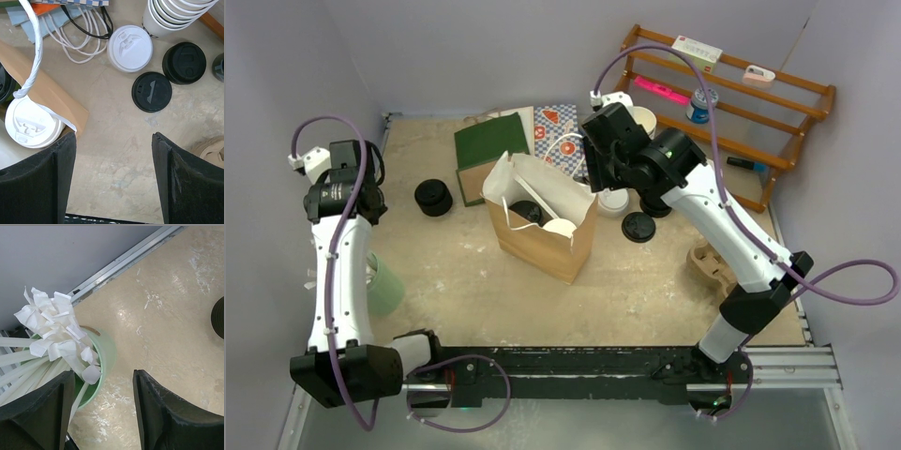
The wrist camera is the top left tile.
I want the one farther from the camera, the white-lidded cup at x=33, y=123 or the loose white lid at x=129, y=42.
the loose white lid

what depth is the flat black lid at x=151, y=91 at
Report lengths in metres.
0.440 metres

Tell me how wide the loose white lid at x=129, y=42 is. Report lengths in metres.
0.088 metres

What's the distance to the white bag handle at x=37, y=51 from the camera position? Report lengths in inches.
4.0 inches

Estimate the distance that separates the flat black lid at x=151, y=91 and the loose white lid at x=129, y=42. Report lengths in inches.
4.5 inches

